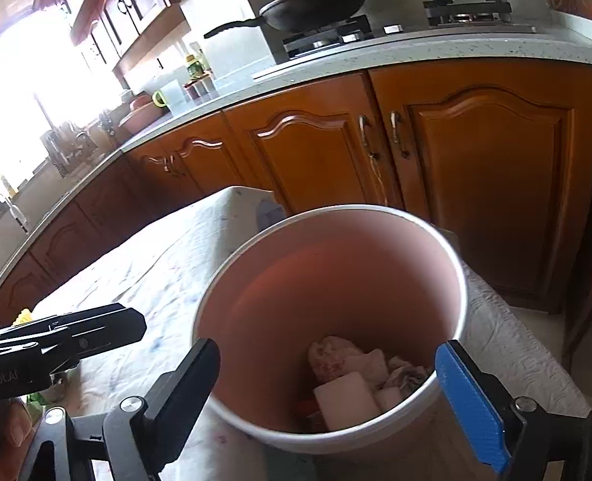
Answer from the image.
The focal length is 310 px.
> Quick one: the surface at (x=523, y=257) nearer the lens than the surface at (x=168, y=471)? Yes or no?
No
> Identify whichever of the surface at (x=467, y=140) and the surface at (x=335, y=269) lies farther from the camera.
surface at (x=467, y=140)
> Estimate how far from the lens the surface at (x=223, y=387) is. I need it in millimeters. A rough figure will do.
199
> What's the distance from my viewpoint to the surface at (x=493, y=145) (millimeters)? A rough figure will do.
479
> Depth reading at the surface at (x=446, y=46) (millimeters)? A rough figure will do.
385
